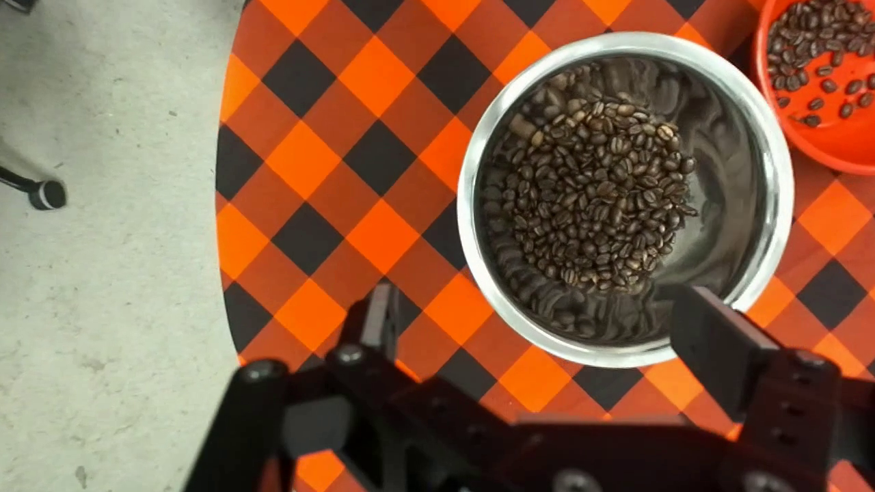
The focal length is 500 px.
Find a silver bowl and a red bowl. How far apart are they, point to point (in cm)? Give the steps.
Silver bowl: at (685, 83), depth ≈ 30.8 cm
Red bowl: at (849, 137), depth ≈ 35.2 cm
Gap across the image ≈ 13.9 cm
Depth gap = 35.2 - 30.8 = 4.4 cm
Total distance = sqrt(gap across the image^2 + depth gap^2) = sqrt(13.9^2 + 4.4^2) = 14.6 cm
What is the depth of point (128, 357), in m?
1.116
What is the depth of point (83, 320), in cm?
111.1
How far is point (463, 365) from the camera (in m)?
0.384
